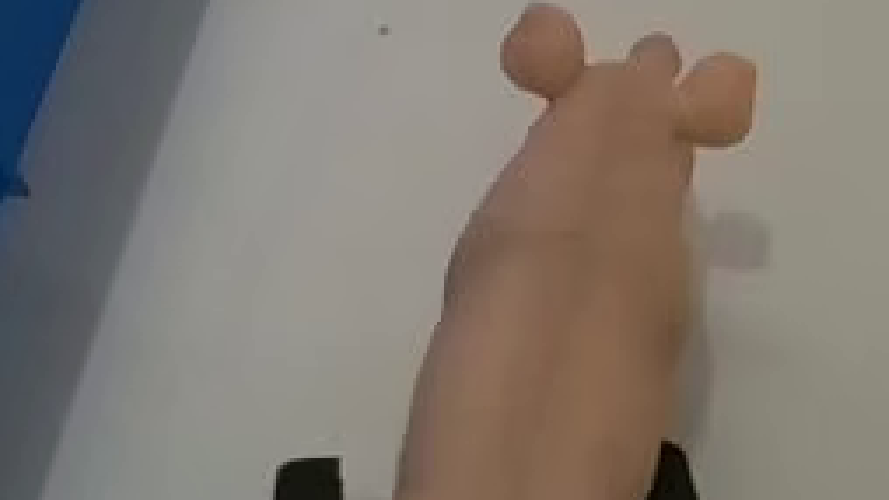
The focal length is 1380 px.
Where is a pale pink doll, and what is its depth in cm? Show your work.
Location: (554, 330)
Opposite edges: (421, 369), (668, 433)
Apparent size = √((668 − 421)² + (433 − 369)²) = 255 px
Physical size ≈ 2.9 cm
Depth = focal length × physical size ÷ apparent size = 1380 × 2.9 ÷ 255 = 15.7 cm
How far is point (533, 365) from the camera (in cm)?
15.1
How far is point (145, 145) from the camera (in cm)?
21.4
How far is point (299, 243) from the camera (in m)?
0.206
